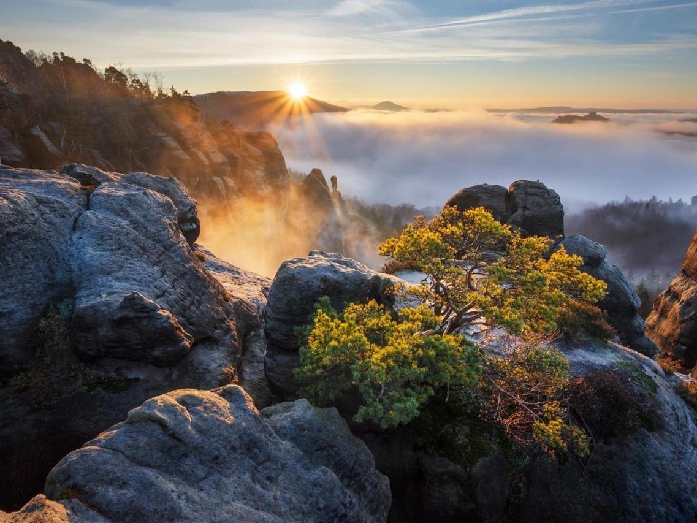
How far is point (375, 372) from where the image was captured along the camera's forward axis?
42.8 ft

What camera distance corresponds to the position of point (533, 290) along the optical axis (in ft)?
48.4

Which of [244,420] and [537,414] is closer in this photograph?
[244,420]

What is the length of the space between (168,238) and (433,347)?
17452 millimetres

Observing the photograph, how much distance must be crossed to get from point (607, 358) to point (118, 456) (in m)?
25.9

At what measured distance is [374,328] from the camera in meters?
15.7

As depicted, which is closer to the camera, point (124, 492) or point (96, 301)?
point (124, 492)

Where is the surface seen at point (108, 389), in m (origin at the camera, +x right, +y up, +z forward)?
(-11.46, -6.14, 18.47)

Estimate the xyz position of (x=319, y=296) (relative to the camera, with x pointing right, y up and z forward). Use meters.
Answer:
(-1.42, -1.77, 19.05)

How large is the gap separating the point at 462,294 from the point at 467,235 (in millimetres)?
3182

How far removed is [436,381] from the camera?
14942 mm

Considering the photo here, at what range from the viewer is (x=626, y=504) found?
16.3m

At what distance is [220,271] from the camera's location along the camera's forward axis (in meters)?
36.1

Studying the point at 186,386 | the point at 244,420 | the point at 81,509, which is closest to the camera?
the point at 81,509

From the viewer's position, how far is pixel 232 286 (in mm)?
32819

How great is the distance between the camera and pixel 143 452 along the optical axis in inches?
410

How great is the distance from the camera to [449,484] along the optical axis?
1553 centimetres

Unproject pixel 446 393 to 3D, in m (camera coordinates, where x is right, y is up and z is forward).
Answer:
(4.79, -6.44, 18.15)

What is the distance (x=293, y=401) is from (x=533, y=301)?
10277mm

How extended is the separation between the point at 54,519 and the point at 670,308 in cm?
5635

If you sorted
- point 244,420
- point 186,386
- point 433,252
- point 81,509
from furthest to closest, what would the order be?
point 186,386, point 433,252, point 244,420, point 81,509

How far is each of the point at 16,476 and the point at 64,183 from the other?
15.1 m

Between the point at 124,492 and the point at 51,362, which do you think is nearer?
the point at 124,492
